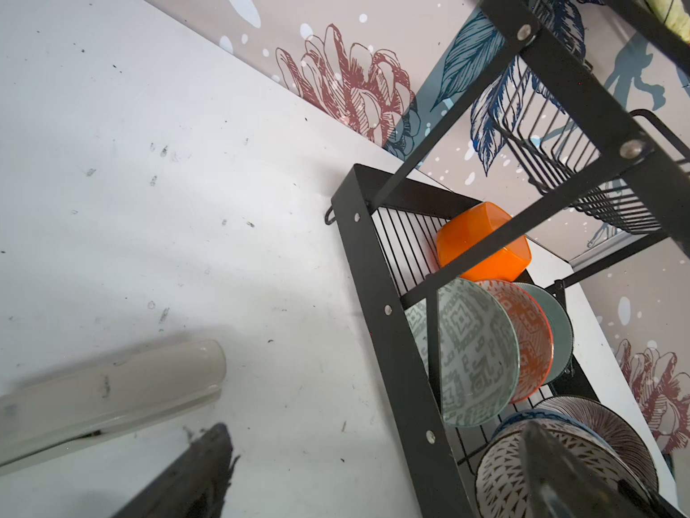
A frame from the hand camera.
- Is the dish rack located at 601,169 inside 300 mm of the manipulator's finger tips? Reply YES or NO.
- YES
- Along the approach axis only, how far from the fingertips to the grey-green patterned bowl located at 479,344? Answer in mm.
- 150 mm
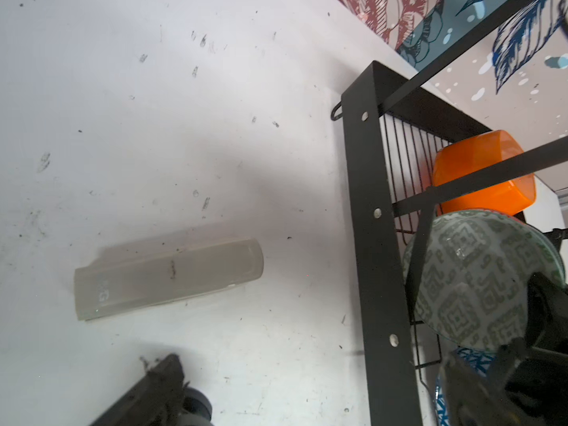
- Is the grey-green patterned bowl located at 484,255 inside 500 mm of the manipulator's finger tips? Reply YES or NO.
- YES
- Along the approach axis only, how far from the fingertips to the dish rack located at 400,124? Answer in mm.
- 316 mm
